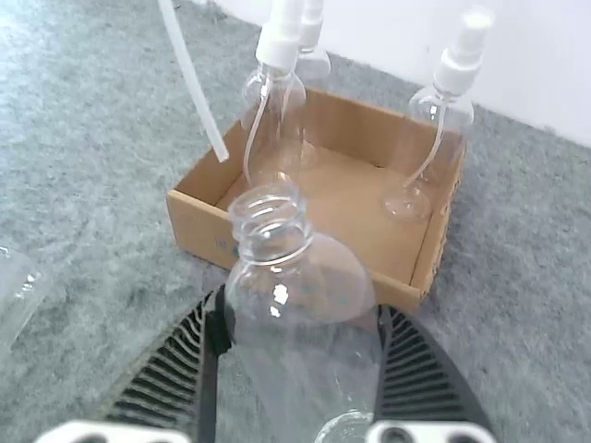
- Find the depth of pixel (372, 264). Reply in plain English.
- 28.7 centimeters or so.
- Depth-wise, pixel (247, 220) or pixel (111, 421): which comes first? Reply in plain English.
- Pretty sure it's pixel (111, 421).
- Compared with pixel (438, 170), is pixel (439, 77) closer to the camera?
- Yes
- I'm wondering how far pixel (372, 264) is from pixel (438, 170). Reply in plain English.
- Close to 8.0 centimeters.
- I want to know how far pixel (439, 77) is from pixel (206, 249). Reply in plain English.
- Approximately 17.4 centimeters.
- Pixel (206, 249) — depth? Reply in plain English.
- Approximately 26.8 centimeters.
